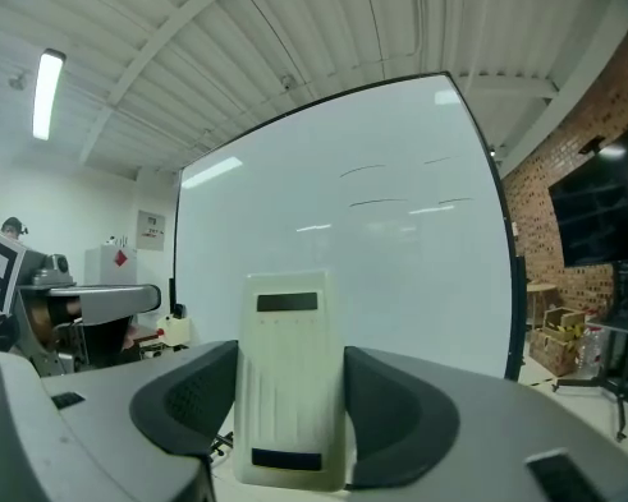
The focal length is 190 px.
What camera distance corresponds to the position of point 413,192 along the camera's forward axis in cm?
43.5

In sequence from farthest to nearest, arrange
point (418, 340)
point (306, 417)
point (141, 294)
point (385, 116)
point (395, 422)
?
1. point (385, 116)
2. point (418, 340)
3. point (141, 294)
4. point (306, 417)
5. point (395, 422)

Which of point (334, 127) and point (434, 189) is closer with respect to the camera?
point (434, 189)

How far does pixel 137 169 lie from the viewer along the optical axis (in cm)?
203.2

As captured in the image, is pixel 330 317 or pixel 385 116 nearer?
pixel 330 317

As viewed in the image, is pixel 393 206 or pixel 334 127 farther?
pixel 334 127

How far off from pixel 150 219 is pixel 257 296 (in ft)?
10.12

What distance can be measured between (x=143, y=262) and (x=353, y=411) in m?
3.02

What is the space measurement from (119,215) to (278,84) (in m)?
2.52

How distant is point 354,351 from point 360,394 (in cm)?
1.9

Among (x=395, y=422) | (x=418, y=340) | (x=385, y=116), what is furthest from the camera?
(x=385, y=116)

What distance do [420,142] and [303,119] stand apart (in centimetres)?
36.8

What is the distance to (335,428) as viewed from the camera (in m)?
0.07

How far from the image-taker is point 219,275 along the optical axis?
638 millimetres

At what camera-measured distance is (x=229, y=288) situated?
615mm

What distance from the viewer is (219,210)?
2.188 feet

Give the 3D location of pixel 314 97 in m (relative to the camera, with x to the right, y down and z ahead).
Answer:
(0.023, -1.440, 1.541)

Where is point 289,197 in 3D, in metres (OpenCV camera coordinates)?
(-0.071, -0.160, 0.558)

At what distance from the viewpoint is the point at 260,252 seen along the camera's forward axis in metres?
0.58

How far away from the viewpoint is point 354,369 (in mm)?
79

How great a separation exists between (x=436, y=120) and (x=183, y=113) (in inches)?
85.78

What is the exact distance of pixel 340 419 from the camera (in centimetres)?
7.3

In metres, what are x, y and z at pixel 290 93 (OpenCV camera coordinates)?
(-0.185, -1.435, 1.470)
